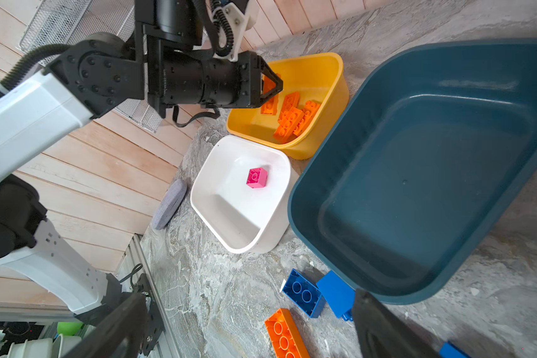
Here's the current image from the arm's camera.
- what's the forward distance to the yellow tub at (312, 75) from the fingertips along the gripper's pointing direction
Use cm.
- 36.9 centimeters
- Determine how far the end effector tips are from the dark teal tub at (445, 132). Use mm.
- 289 millimeters
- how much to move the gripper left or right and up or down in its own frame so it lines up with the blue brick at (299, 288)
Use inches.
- right by 2.9 inches and down by 6.0 inches
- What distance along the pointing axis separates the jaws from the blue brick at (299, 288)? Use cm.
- 12.7 centimeters
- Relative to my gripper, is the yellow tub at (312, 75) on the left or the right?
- right
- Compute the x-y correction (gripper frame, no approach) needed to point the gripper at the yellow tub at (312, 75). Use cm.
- right by 12.7 centimeters and up by 8.3 centimeters
